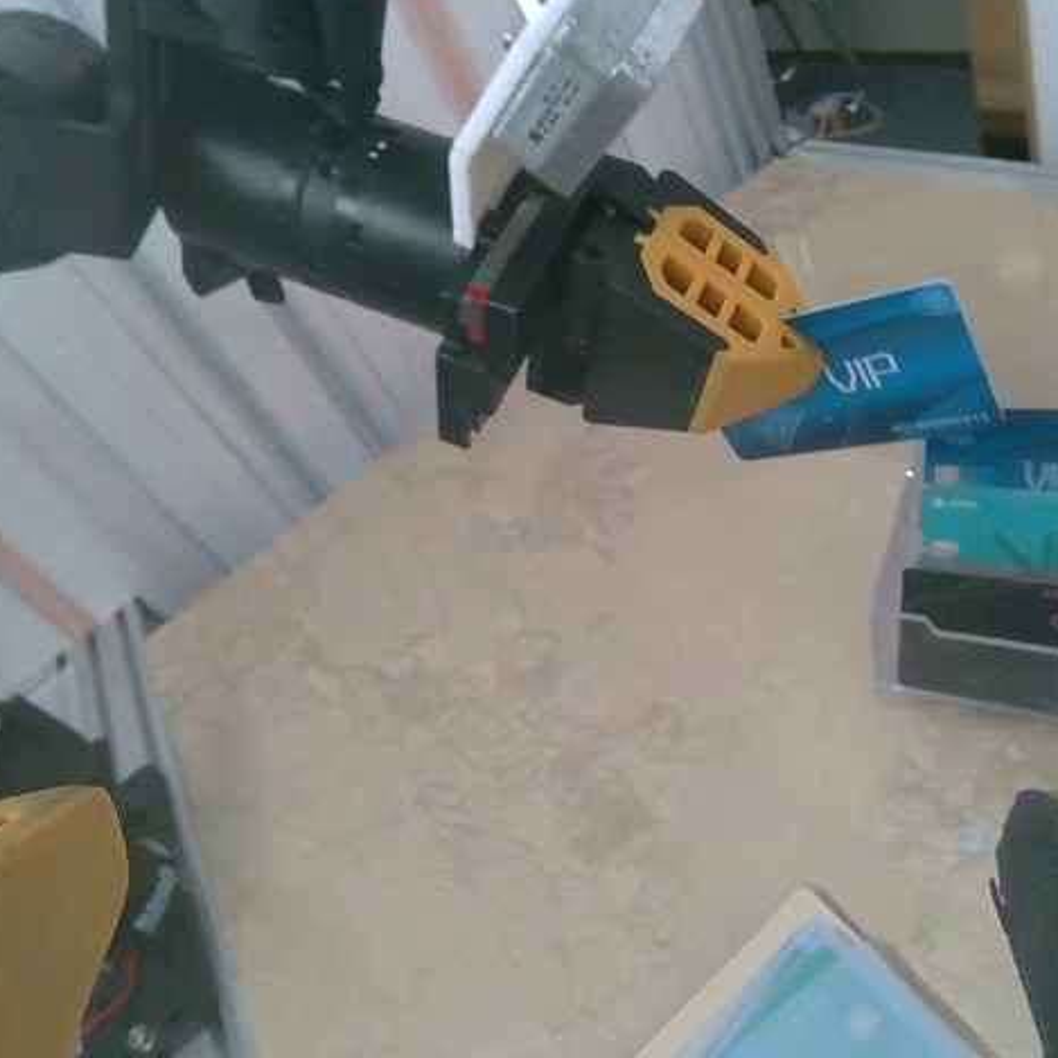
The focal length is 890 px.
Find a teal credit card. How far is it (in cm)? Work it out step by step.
Position in the image: (1025, 529)
Endpoints: (1035, 568), (1039, 494)
Apparent span = √((1039 - 1035)² + (568 - 494)²) = 74 px
True span ≈ 3.2 cm
Distance = focal length × true span / apparent span = 890 × 3.2 / 74 = 38.5 cm
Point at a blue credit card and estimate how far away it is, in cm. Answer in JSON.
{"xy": [905, 375], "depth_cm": 24.7}
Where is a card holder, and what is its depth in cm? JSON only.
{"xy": [995, 635], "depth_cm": 36.7}
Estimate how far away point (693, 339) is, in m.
0.236
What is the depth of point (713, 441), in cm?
58.5
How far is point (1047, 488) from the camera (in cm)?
38.5
